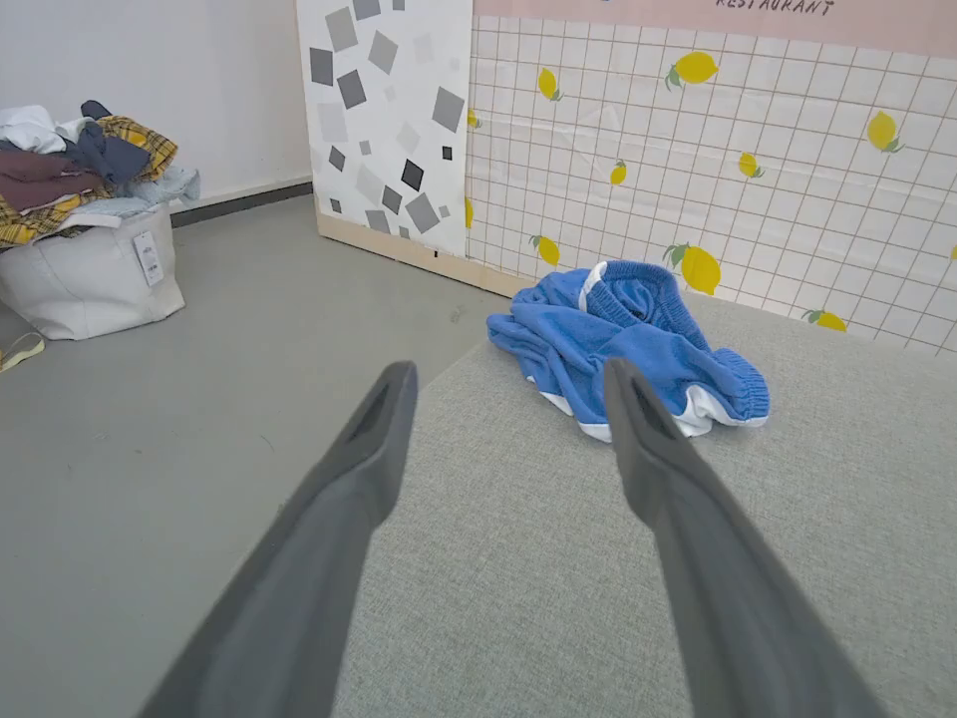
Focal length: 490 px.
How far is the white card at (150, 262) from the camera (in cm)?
104.6
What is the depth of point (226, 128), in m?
1.615
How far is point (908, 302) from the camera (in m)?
0.828
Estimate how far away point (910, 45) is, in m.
0.696
